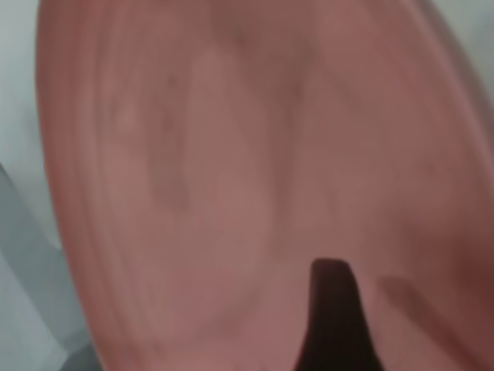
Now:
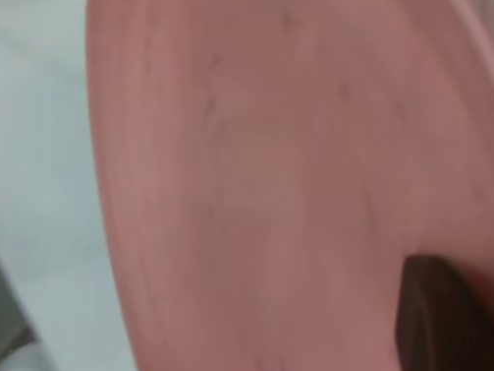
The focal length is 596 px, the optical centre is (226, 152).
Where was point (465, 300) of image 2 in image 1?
on the gripper
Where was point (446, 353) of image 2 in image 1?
on the gripper
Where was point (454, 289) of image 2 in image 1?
on the gripper
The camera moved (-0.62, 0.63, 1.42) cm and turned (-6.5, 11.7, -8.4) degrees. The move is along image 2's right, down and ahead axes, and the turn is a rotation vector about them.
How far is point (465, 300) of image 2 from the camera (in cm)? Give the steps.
Same point in image 1: it moves with the camera, so can't triangulate
Depth: about 10.5 cm
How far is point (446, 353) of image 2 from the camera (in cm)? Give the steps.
Same point in image 1: it moves with the camera, so can't triangulate
Depth: about 9.0 cm
